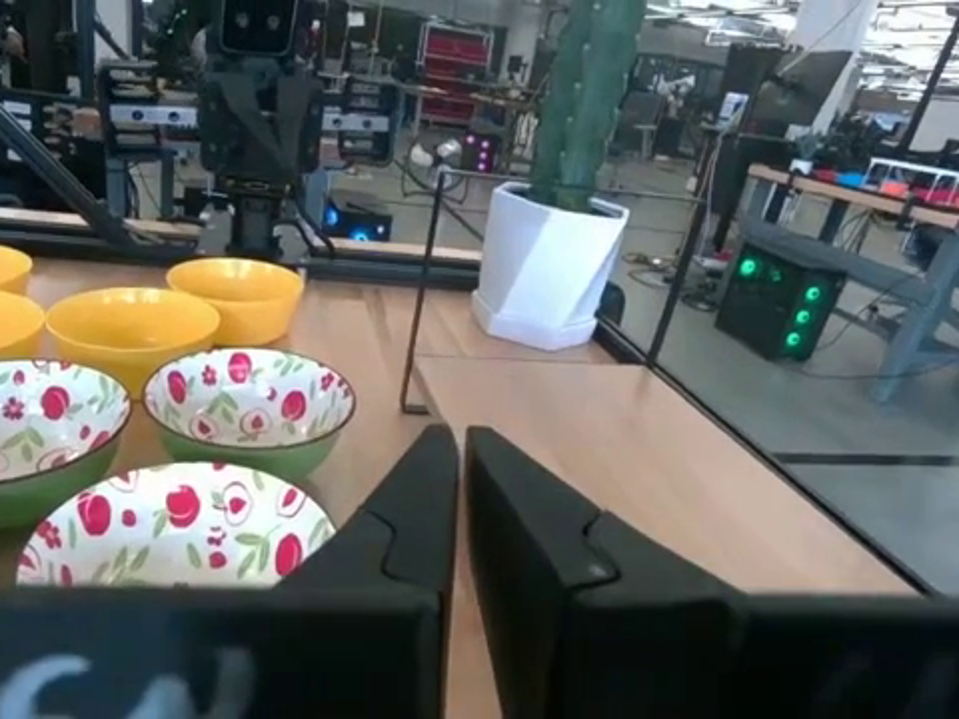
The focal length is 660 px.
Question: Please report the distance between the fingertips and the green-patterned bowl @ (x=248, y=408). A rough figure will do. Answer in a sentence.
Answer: The green-patterned bowl @ (x=248, y=408) is located 0.38 m from the end effector's fingertips.

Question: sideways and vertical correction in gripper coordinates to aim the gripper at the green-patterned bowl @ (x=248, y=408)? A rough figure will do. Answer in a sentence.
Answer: It's 0.12 m to the left and 0.14 m down in the gripper's frame.

